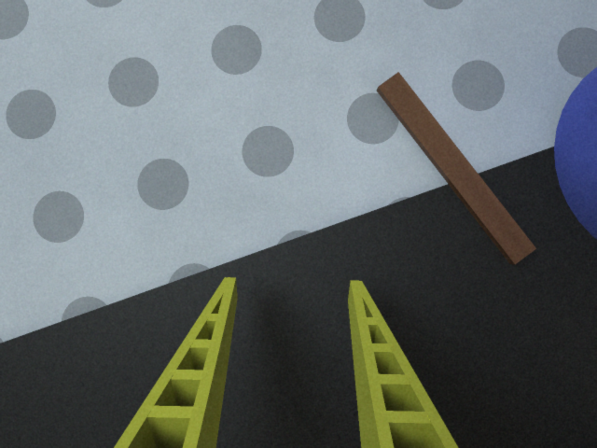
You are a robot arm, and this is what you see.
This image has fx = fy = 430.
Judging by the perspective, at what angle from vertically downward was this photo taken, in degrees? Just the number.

4

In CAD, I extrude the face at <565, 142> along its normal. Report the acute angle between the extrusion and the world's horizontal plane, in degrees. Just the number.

0

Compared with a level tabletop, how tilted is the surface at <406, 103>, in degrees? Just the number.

0

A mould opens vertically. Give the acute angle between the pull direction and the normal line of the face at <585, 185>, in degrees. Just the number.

90

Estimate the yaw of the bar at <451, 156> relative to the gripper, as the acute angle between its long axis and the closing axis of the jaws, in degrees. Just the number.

52

